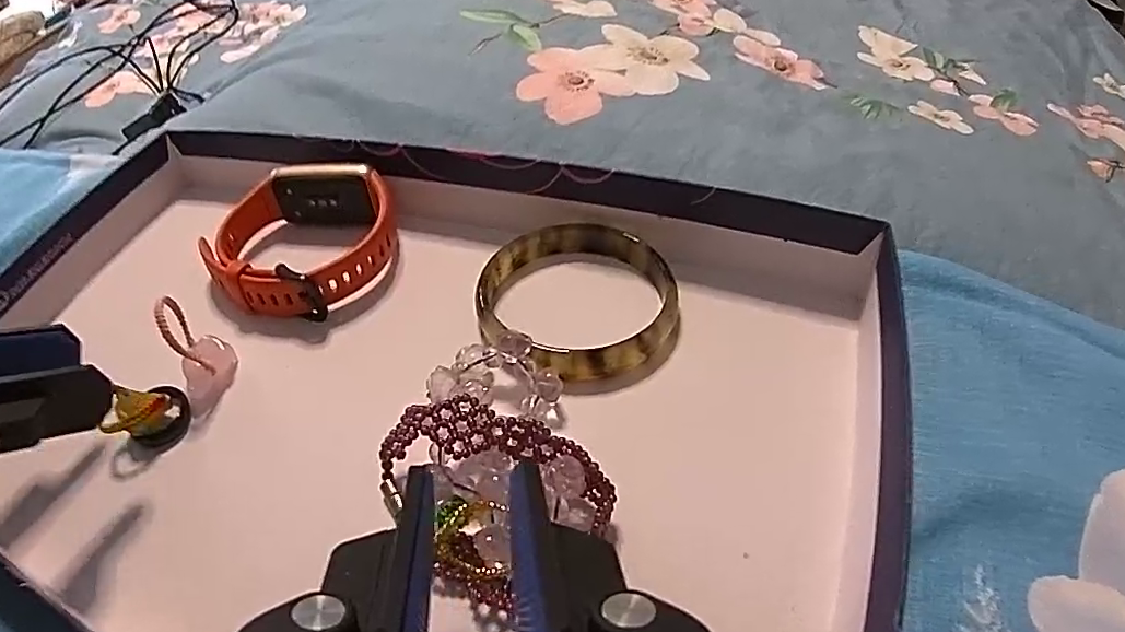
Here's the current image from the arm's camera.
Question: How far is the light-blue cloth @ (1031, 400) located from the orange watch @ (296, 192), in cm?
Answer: Roughly 26.7 centimetres in a straight line.

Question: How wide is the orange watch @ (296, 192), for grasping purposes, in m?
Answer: Just about 0.068 metres.

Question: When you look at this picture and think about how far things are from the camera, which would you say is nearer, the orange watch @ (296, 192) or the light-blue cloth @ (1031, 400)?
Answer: The light-blue cloth, I think.

